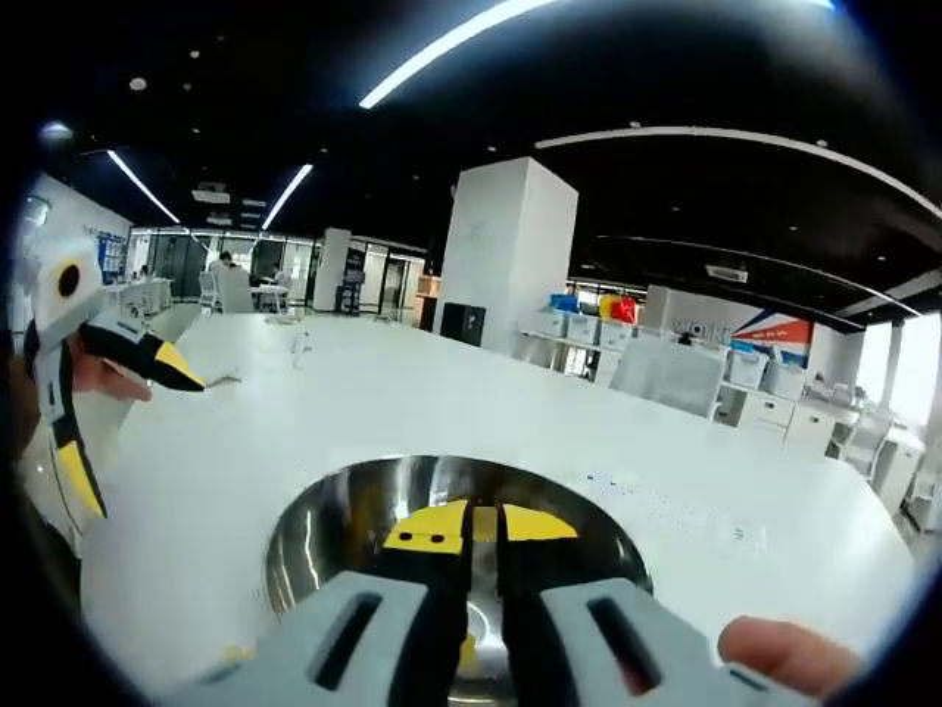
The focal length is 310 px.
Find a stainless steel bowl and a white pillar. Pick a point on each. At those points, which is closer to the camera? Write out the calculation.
Stainless steel bowl: pixel (334, 526), depth ≈ 14.8 cm
White pillar: pixel (508, 243), depth ≈ 280.9 cm
Compare the depths: 14.8 < 280.9
Answer: stainless steel bowl
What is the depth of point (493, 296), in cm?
292.2
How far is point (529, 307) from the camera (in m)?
3.06
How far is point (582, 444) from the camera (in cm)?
49.9
